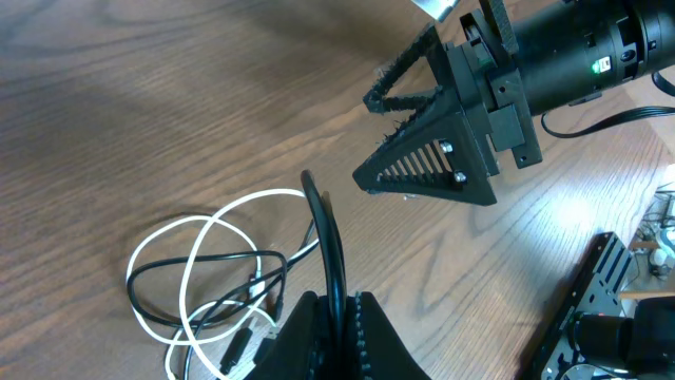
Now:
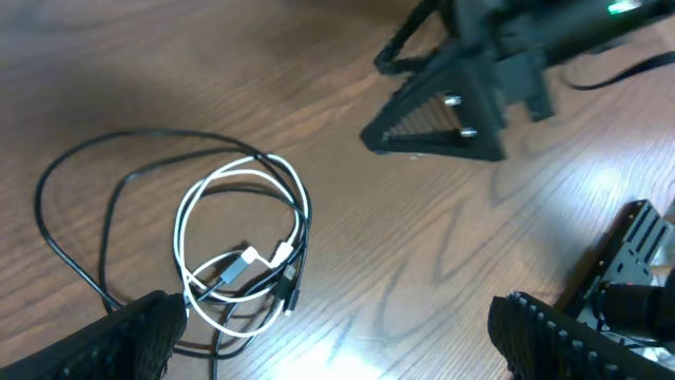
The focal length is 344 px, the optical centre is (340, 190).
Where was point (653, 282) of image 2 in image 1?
[621, 312]
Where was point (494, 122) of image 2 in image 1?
[486, 170]
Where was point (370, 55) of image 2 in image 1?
[356, 89]
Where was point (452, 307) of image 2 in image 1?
[435, 340]
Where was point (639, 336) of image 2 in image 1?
[613, 367]
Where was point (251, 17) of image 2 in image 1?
[240, 47]
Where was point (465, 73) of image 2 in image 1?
[461, 124]
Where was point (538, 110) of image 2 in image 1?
[525, 157]
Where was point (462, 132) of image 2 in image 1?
[455, 177]
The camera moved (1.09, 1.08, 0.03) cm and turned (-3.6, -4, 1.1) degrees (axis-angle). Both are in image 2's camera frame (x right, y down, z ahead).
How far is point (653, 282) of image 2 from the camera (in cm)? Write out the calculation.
Same point in image 1: (621, 312)
Lens distortion: small
Corrected for the turn = (621, 312) rotated by (3.6, 4, -1.1) degrees = (659, 289)
Disparity in y = 289 − 282 = 7 px, too small to triangulate
Depth by eye ≈ 50.6 cm
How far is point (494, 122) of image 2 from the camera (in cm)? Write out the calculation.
Same point in image 1: (486, 170)
Lens distortion: small
Corrected for the turn = (486, 170) rotated by (3.6, 4, -1.1) degrees = (516, 144)
Disparity in x = 516 − 494 = 22 px
Pixels from centre = 516 − 340 = 176 px
Depth = (focal length × move right − pixels from centre × move ahead) ÷ disparity = (344 × 1.09 − 176 × 0.03) ÷ 22 = (374.96 − 5.28) ÷ 22 = 369.68 ÷ 22 = 16.8 cm
